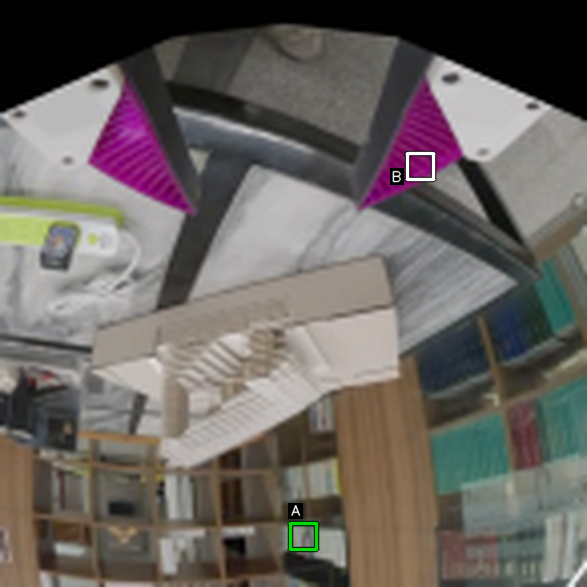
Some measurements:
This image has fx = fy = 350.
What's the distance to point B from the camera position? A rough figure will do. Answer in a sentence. Measured from the camera, point B is 12 centimeters away.
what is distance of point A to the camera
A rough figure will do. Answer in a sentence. The distance from the camera to point A is 230 centimeters.
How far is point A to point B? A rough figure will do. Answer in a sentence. distance from point A to point B is roughly 293 centimeters
